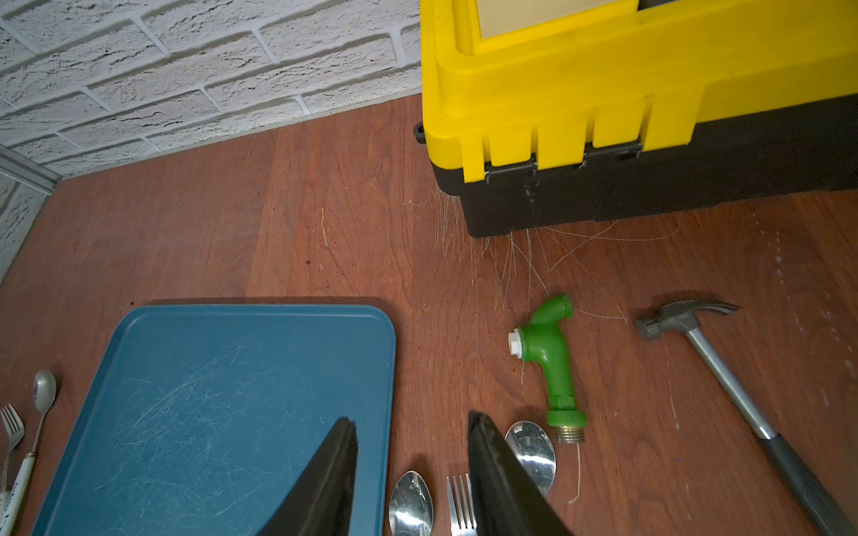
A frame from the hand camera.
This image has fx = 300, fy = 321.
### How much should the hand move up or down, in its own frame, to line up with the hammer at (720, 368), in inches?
2.7 in down.

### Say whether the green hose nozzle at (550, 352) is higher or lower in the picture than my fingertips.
Higher.

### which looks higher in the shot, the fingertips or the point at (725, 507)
The fingertips.

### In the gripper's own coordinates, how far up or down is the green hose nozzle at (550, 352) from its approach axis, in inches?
2.8 in down.

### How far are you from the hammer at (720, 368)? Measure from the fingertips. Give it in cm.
24.5 cm.

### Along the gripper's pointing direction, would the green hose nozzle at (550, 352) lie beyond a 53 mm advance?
Yes.

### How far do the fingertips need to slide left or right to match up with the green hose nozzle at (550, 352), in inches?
4.0 in right.

